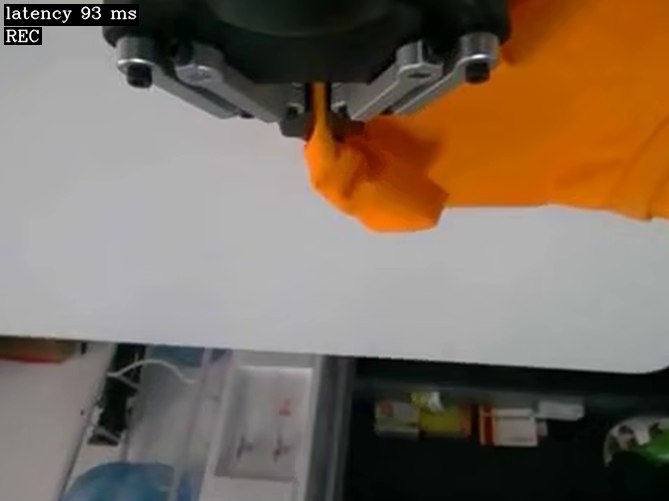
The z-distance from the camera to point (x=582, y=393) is 1.51 m.
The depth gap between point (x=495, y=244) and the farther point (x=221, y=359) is 1.47 m.
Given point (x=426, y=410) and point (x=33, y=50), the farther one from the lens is point (x=426, y=410).
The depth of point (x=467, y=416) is 1.69 m.
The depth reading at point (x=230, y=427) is 1.51 m.
